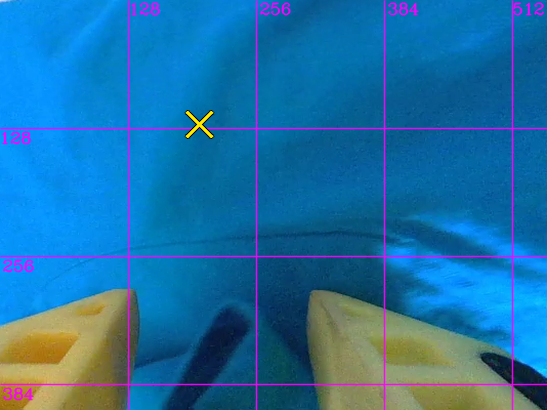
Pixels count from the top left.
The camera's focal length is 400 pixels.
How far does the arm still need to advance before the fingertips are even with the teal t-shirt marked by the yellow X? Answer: Around 2.9 cm forward.
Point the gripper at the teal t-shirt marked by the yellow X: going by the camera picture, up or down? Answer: Up, in the image.
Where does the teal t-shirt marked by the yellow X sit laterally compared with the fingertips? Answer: I'd say 0.6 cm to the left.
